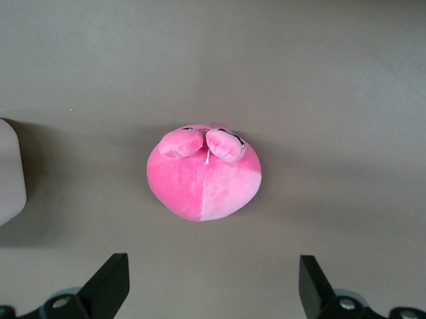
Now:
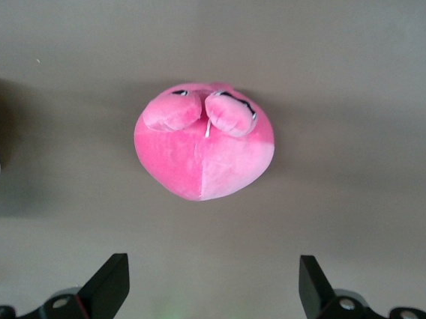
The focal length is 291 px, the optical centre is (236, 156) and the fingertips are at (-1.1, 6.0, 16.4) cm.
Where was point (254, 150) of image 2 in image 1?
[244, 176]
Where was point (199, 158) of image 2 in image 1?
[201, 180]
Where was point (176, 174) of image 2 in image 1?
[181, 195]
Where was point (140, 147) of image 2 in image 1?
[152, 175]
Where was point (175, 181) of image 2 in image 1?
[180, 202]
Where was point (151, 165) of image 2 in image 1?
[160, 189]
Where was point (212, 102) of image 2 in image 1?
[211, 135]
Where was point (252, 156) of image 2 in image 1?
[243, 181]
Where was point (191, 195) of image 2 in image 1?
[193, 214]
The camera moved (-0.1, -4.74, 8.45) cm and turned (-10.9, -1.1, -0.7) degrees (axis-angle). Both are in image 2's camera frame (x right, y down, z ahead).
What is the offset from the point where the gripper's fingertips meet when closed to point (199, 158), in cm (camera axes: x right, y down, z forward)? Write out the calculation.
Same point in image 1: (201, 180)
Lens distortion: small
Corrected for the turn = (201, 180) rotated by (10.9, 1.1, 0.7) degrees = (207, 124)
Disparity in y = 124 - 158 = -34 px
Pixels from centre = 124 - 156 = -32 px
Depth = (focal length * move down - pixels from centre * move ahead) / disparity = (291 * (-4.74) - (-32) * 8.45) / (-34) = (-1379.34 - (-270.4)) / (-34) = -1108.94 / (-34) = 32.6 cm
Right of the camera = (x - centre x) * depth / focal length = (199 - 236) * 32.6 / 291 = -4.1 cm
Down from the camera = (y - centre y) * depth / focal length = (158 - 156) * 32.6 / 291 = 0.2 cm
From the fingertips = (right, down, depth) - fingertips = (-4.1, 0.2, 32.6) - (-1.1, 6.0, 16.4) = (-3.0, -5.8, 16.2) cm
Between the fingers? no
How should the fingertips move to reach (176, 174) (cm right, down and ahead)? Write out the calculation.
Same point in image 1: (181, 195)
Lens distortion: small
Corrected for the turn = (181, 195) rotated by (10.9, 1.1, 0.7) degrees = (187, 139)
Disparity in y = 139 - 174 = -35 px
Pixels from centre = 139 - 156 = -17 px
Depth = (focal length * move down - pixels from centre * move ahead) / disparity = (291 * (-4.74) - (-17) * 8.45) / (-35) = (-1379.34 - (-143.65)) / (-35) = -1235.69 / (-35) = 35.3 cm
Right of the camera = (x - centre x) * depth / focal length = (176 - 236) * 35.3 / 291 = -7.3 cm
Down from the camera = (y - centre y) * depth / focal length = (174 - 156) * 35.3 / 291 = 2.2 cm
From the fingertips = (right, down, depth) - fingertips = (-7.3, 2.2, 35.3) - (-1.1, 6.0, 16.4) = (-6.2, -3.8, 18.9) cm
Between the fingers? no
